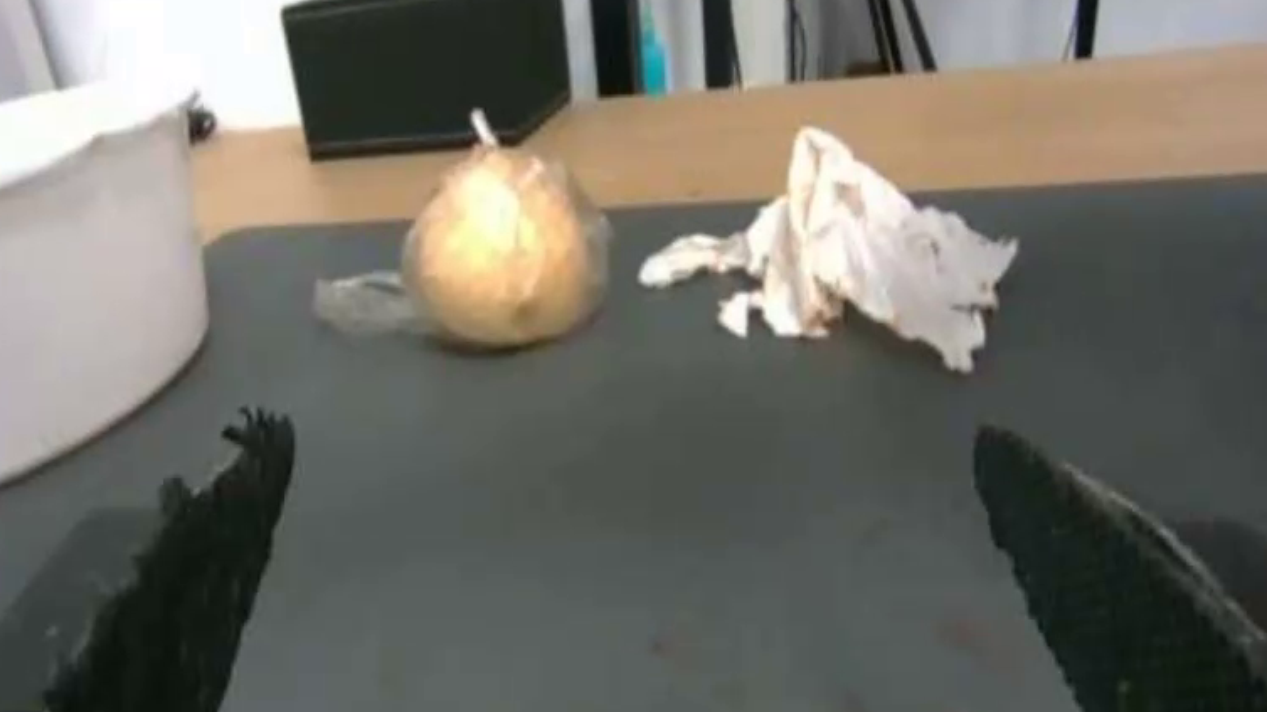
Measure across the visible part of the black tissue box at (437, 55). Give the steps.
Real size ~ 22.7 cm
Endpoints: (292, 69), (566, 43)
Size in the image = sqrt((566 - 292)**2 + (69 - 43)**2) = 275 px
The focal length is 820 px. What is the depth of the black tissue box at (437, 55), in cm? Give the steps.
Depth = focal length * real size / size in the image = 820 * 22.7 / 275 = 67.7 cm
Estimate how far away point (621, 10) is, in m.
0.83
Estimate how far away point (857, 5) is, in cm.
256.4
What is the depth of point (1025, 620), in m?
0.20
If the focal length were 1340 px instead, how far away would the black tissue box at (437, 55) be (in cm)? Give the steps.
Depth = focal length * real size / size in the image = 1340 * 22.7 / 275 = 110.6 cm
